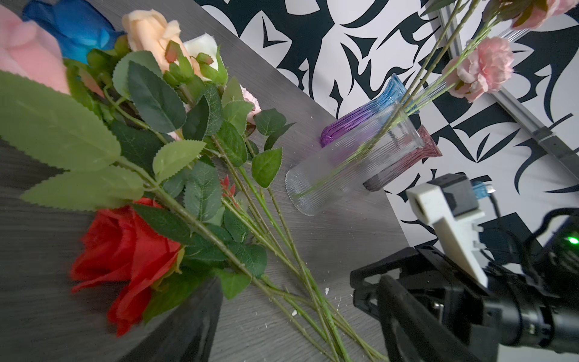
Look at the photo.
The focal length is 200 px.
Operator: Suppose wrapping paper unrolled sideways across the frame reached the blue flower seen at (75, 23) first and the ruffled pale pink bloom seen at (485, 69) second. Which edge, right or left, did it start at?
Robot: left
Operator: Going by the picture, should the ruffled pale pink bloom be shifted right or left to make it less off-centre?
Robot: left
Operator: Once the picture is rotated 180 degrees, which would have the smaller top-origin y pixel value, the red rose seen at (127, 253) or the ruffled pale pink bloom?
Robot: the red rose
Operator: Suppose a sound pulse were emitted from the camera. Which would it hit later, the blue flower seen at (75, 23) or the ruffled pale pink bloom?
Robot: the ruffled pale pink bloom
Operator: Would rotating the camera to the left push the red rose seen at (127, 253) further from the centre of view?
Robot: no
Operator: With equal real widths, which would appear wider in the image: the blue flower seen at (75, 23) or the ruffled pale pink bloom?
Robot: the blue flower
